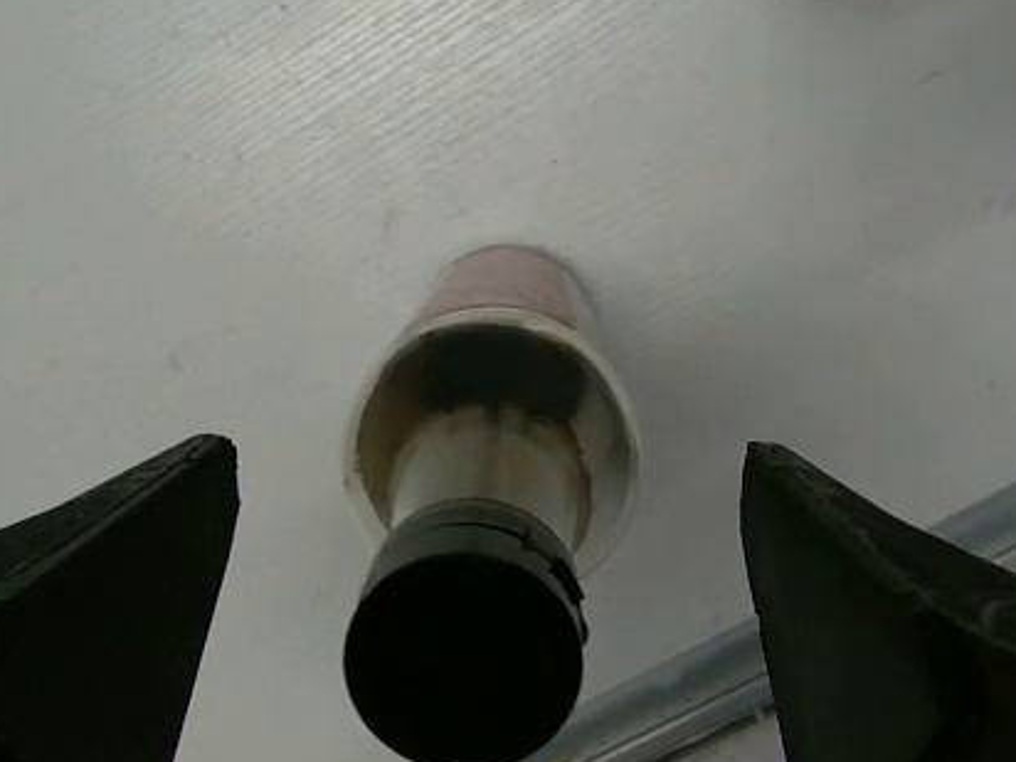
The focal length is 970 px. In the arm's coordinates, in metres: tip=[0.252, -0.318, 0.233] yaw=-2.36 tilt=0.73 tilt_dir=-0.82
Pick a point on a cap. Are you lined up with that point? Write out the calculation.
Cap: at (464, 642)
Going straight down, the gripper lands at: (487, 394)
Gap right in the picture ≈ -0.003 m
Gap up in the picture ≈ -0.018 m
Picture right, in the arm's axes = (cos(yaw), sin(yaw)) = (cos(-2.36), sin(-2.36)) = (-0.710, -0.704)
Picture up, in the arm's axes = (-sin(yaw), cos(yaw)) = (0.704, -0.710)
Move = gap right × picture right + gap up × picture up = -0.003 × (-0.710, -0.704) + (-0.018) × (0.704, -0.710) = (-0.011, 0.015) m
Goal = tip + move = (0.252, -0.318) + (-0.011, 0.015) = (0.241, -0.303) m
Distance to move = √((-0.011)² + 0.015²) = 0.019 m
Lined up (within 0.02 m)? 0.019 < 0.02, so yes
